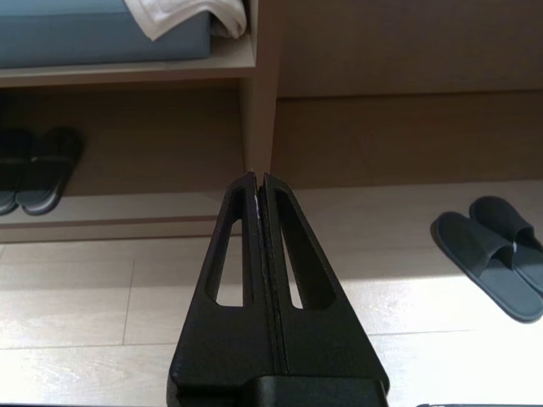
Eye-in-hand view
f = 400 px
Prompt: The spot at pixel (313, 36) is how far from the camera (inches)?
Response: 45.8 in

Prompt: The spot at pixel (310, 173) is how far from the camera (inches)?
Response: 42.8 in

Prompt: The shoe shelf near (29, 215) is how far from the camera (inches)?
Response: 32.9 in

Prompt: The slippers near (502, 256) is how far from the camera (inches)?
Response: 36.4 in

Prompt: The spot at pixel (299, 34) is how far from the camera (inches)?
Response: 45.4 in

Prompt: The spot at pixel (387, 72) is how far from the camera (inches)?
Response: 50.4 in

